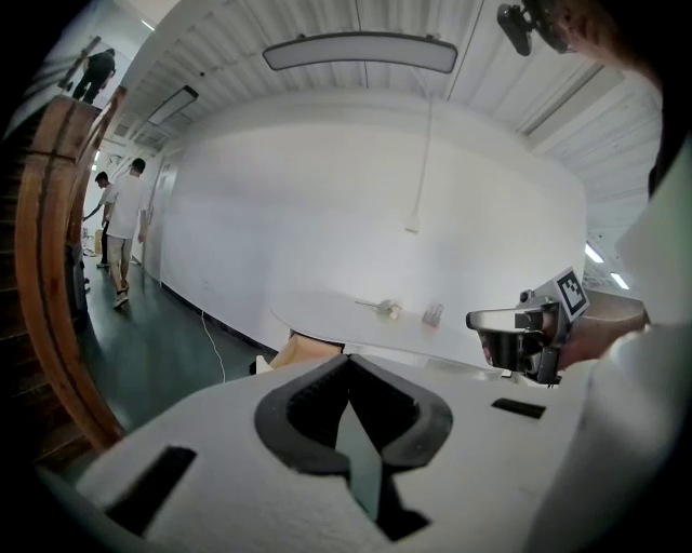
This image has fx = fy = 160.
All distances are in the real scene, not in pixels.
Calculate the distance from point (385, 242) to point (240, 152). about 66.6 inches
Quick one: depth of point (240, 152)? about 49.3 inches
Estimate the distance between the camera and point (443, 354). about 22.7 inches
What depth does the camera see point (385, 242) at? about 42.7 inches
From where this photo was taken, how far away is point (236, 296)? about 53.1 inches
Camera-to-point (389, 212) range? about 41.9 inches
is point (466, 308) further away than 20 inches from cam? yep
